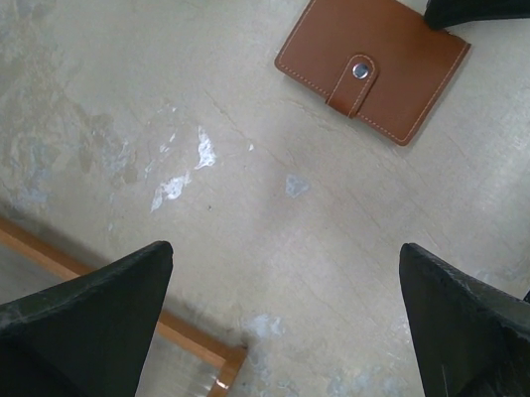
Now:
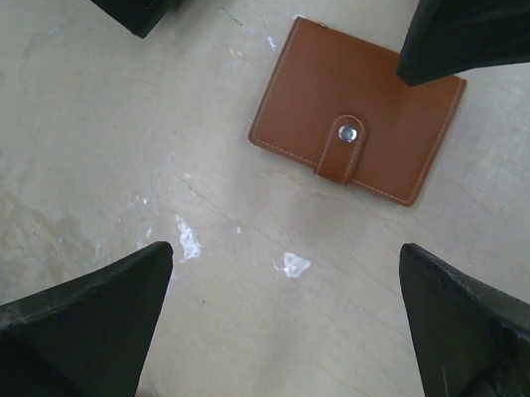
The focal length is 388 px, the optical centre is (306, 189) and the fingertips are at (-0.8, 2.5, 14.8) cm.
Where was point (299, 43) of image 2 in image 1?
out of view
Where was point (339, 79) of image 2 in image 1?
[361, 24]
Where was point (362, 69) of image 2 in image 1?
[382, 19]
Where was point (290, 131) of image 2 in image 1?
[311, 62]
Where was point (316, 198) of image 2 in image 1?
[323, 129]
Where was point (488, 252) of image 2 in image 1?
[466, 201]
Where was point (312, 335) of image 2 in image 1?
[299, 252]
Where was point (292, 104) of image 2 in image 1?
[316, 39]
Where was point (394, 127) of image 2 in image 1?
[401, 73]
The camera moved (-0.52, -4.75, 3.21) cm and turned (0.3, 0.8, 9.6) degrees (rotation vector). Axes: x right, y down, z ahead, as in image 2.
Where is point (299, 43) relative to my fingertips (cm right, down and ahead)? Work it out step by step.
Same point in image 1: out of view, so can't triangulate
Depth ≈ 21.7 cm
Right of the camera = (x - centre x) · depth / focal length = (299 - 306) · 21.7 / 388 = -0.4 cm
Down from the camera = (y - centre y) · depth / focal length = (43 - 189) · 21.7 / 388 = -8.2 cm
Offset = (right, down, depth) - fingertips = (-0.4, -8.2, 21.7) - (-0.8, 2.5, 14.8) = (0.4, -10.7, 6.9) cm
Between the fingers? no
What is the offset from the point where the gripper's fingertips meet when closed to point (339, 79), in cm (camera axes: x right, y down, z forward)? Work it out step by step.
Same point in image 1: (361, 24)
Lens distortion: small
With the camera's turn undone = (361, 24) rotated by (-0.3, -0.8, -9.6) degrees = (327, 20)
Parallax in y = 20 - 79 = -59 px
Pixels from centre = 20 - 189 = -169 px
Depth = (focal length · move down - pixels from centre · move ahead) / parallax = (388 · (-4.75) - (-169) · 3.21) / (-59) = (-1843 - (-542.49)) / (-59) = -1300.51 / (-59) = 22.0 cm
Right of the camera = (x - centre x) · depth / focal length = (339 - 306) · 22.0 / 388 = 1.9 cm
Down from the camera = (y - centre y) · depth / focal length = (79 - 189) · 22.0 / 388 = -6.2 cm
Offset = (right, down, depth) - fingertips = (1.9, -6.2, 22.0) - (-0.8, 2.5, 14.8) = (2.7, -8.7, 7.2) cm
Between the fingers? no
